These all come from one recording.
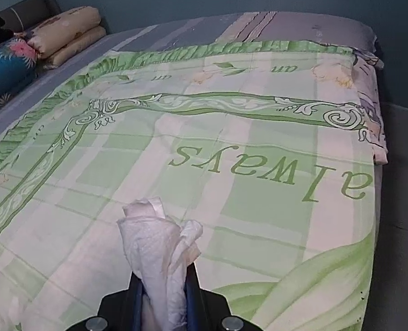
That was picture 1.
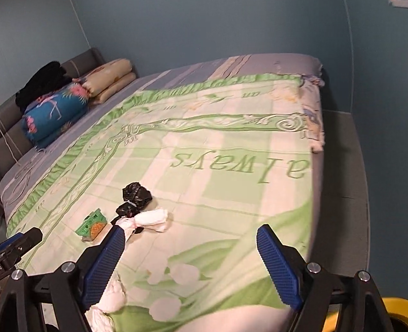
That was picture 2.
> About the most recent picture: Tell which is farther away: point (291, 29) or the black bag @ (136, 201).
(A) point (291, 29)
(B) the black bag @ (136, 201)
A
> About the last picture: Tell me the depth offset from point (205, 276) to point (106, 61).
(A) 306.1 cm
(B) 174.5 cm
B
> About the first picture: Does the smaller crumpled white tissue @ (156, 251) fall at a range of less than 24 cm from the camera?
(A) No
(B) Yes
B
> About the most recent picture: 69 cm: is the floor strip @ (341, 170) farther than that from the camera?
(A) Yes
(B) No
A
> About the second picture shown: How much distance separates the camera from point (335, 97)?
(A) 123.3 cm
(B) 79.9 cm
A
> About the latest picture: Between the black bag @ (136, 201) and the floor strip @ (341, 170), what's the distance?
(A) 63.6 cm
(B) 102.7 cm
B
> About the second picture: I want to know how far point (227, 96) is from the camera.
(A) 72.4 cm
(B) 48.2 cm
A
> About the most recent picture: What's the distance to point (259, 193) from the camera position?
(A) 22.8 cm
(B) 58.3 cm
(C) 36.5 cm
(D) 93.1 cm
C
